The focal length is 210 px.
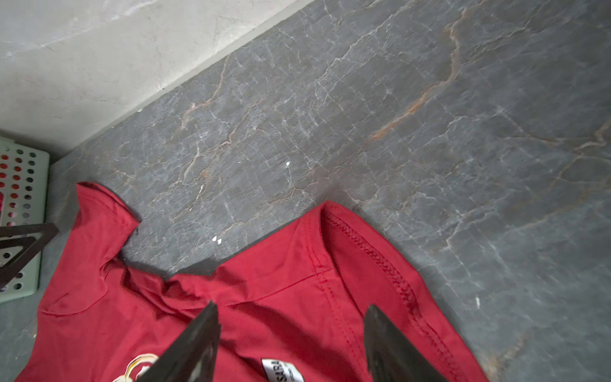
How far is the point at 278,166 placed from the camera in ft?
0.706

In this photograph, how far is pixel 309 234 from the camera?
0.609 ft

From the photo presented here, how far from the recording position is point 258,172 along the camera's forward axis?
0.732 feet

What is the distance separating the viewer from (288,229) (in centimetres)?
19.9

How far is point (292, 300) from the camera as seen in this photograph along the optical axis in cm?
18.7

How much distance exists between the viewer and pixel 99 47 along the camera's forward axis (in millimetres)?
253

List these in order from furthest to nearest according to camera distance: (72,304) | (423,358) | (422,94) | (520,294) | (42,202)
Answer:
(42,202) → (72,304) → (422,94) → (520,294) → (423,358)

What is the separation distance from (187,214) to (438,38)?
0.292 metres

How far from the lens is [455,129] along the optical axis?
6.41 inches

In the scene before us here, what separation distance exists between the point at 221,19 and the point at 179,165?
0.174 meters

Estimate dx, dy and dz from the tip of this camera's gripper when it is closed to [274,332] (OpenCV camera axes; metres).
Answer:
(-0.015, 0.065, 0.092)

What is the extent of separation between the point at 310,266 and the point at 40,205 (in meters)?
0.486

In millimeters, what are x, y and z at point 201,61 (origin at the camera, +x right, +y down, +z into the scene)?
(-123, -162, 286)

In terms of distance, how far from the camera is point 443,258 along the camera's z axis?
0.153m

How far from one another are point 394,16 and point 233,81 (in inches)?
7.03

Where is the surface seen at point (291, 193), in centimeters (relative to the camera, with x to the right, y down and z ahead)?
(-0.2, 0.3, 20.5)

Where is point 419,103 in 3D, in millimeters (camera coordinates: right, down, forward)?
(104, -67, 176)

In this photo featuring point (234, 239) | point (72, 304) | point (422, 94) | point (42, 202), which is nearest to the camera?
point (422, 94)

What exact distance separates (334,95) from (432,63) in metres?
0.082

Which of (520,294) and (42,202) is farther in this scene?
(42,202)

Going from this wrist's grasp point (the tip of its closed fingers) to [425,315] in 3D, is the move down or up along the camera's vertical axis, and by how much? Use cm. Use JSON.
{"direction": "down", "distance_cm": 3.1}

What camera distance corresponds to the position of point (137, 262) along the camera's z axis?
0.884ft

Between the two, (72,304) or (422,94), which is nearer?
(422,94)

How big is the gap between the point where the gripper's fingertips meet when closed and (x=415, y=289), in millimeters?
107

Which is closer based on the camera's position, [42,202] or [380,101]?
[380,101]

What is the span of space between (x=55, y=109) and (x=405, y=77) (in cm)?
47.5

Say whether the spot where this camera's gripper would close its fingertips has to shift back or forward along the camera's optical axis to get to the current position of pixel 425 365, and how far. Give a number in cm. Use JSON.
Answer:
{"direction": "back", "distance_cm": 3.5}
